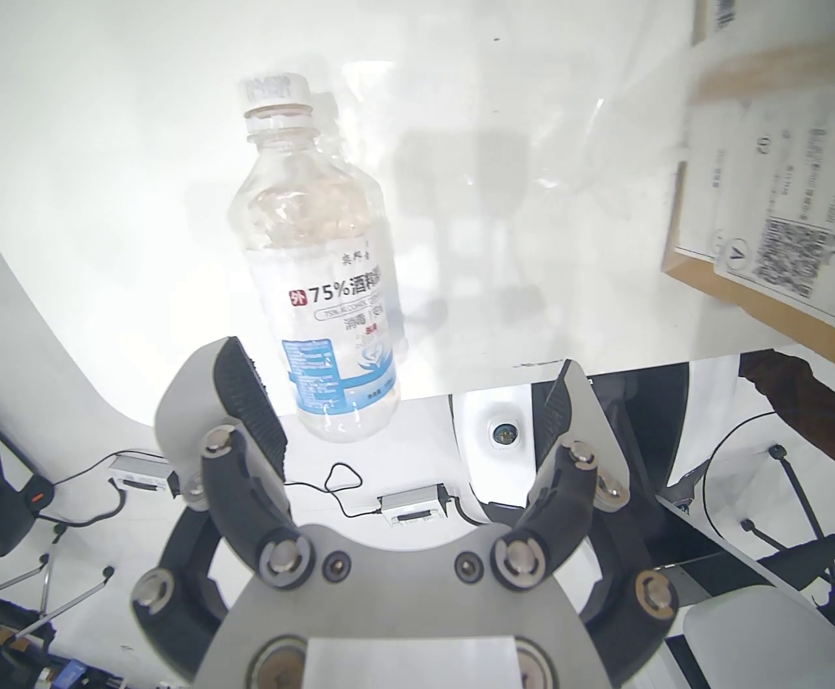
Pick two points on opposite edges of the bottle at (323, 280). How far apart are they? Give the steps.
True size ~ 17.7 cm
Opposite edges: (252, 79), (376, 430)
Size in pixels = sqrt((376 - 252)**2 + (430 - 79)**2) = 372 px
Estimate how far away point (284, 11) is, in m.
0.13
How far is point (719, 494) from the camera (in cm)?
126.8
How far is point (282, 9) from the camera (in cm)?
13.2
